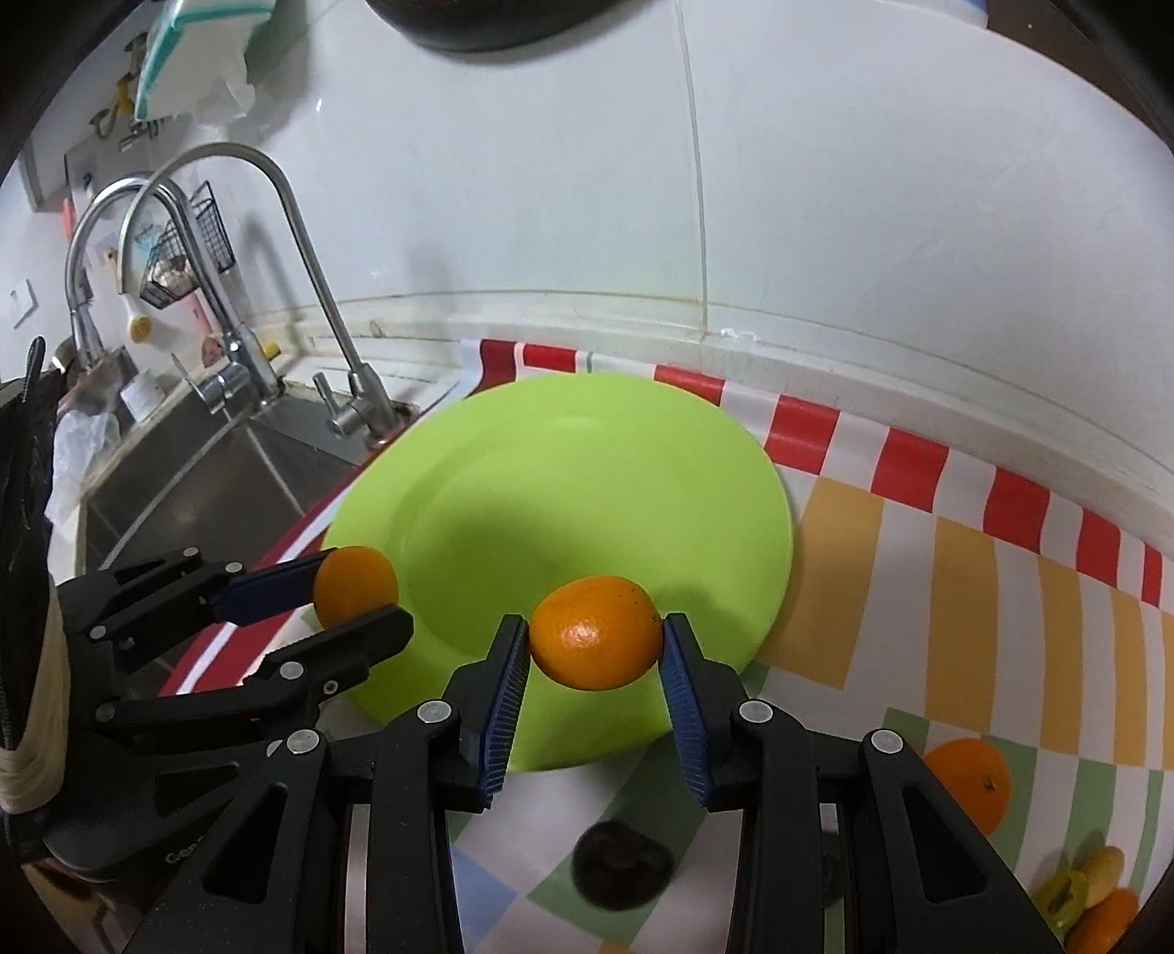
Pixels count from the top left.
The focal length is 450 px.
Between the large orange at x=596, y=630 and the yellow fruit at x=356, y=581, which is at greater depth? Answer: The yellow fruit.
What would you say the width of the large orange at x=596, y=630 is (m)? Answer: 0.034 metres.
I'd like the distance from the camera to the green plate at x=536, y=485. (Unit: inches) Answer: 9.0 inches.
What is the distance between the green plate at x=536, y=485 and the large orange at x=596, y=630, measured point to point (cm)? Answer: 13.2 centimetres.
